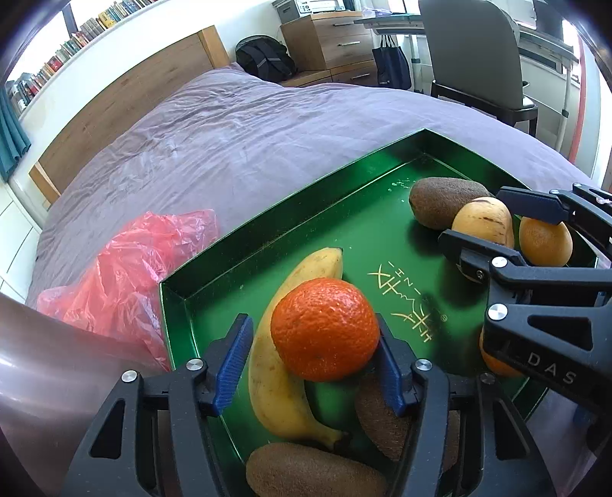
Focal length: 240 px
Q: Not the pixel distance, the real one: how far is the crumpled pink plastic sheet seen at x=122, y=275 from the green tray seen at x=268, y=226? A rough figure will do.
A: about 14 centimetres
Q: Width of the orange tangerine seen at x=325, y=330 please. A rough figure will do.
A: about 4 centimetres
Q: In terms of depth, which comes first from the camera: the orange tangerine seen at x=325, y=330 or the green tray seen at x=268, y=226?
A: the orange tangerine
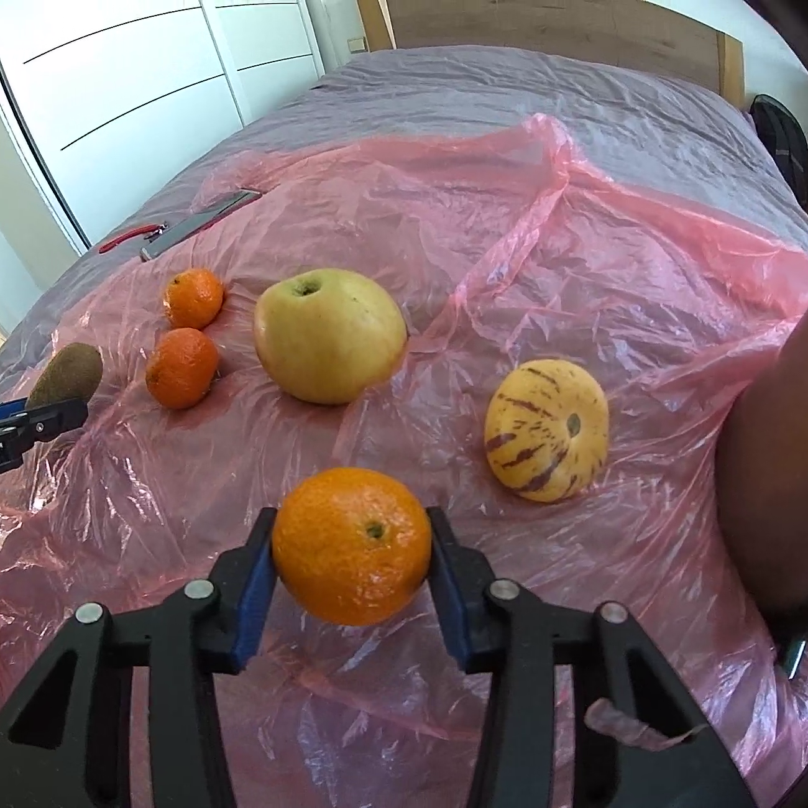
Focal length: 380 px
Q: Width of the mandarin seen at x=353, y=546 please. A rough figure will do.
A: about 4 centimetres
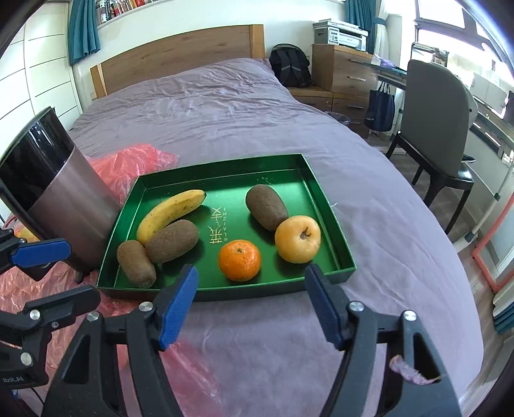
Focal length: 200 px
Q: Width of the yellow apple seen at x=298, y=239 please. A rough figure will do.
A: about 5 centimetres
